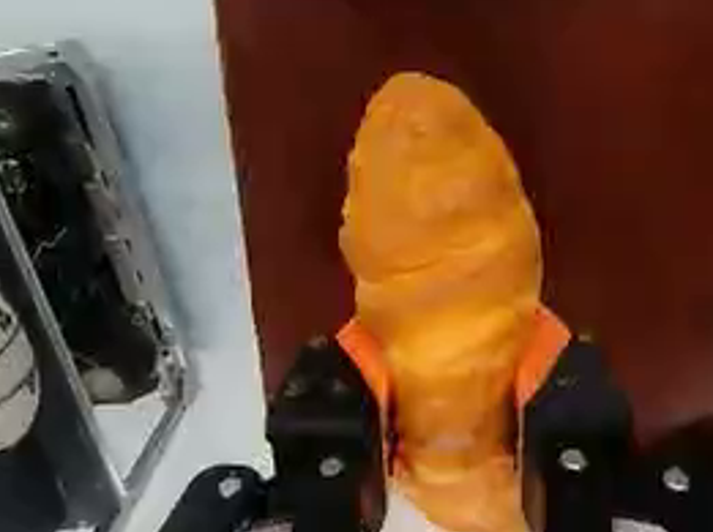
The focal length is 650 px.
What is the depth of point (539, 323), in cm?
16.5
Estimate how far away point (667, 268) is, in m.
0.197
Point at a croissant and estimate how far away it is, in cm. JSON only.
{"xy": [441, 208], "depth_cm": 14.7}
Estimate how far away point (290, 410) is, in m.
0.128
